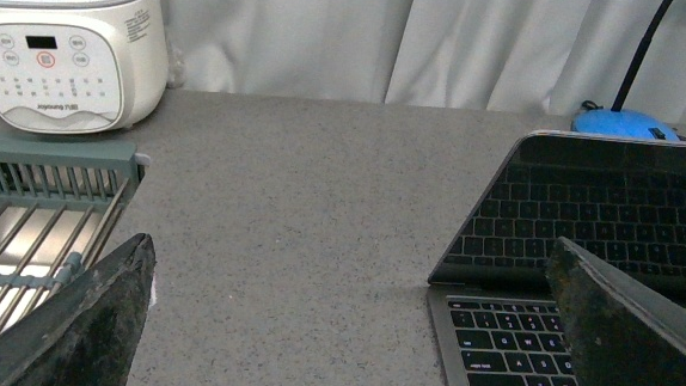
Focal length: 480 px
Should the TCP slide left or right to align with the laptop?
Right
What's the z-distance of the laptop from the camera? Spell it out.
Eleven inches
